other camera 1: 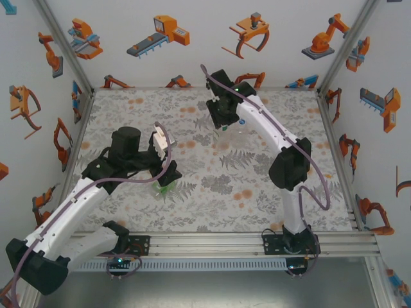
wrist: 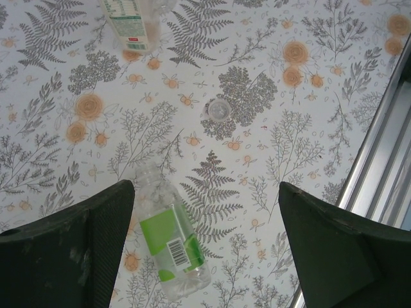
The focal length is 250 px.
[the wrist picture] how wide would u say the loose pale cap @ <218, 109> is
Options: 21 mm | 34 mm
34 mm
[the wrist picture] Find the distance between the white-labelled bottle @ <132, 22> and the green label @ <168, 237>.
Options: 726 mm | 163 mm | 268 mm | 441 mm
268 mm
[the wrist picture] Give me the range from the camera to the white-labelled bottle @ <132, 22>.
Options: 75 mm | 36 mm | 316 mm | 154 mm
316 mm
